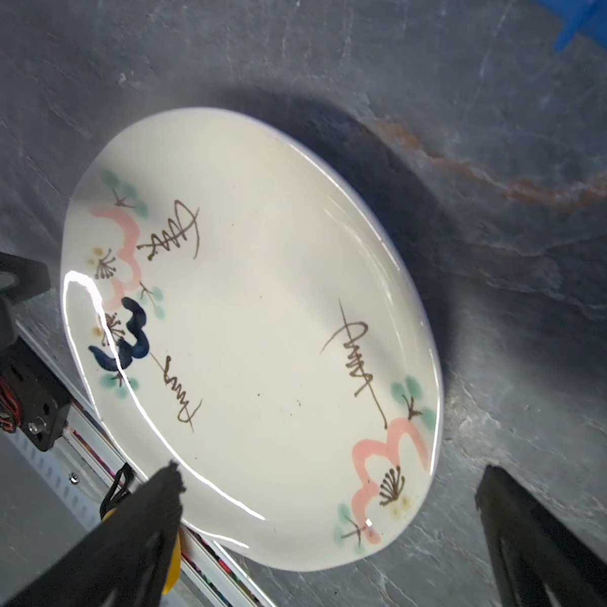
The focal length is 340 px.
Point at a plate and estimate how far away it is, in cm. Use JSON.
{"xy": [248, 325], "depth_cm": 15.8}
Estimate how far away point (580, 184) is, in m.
0.101
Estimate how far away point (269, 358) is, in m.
0.157
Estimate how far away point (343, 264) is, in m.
0.123
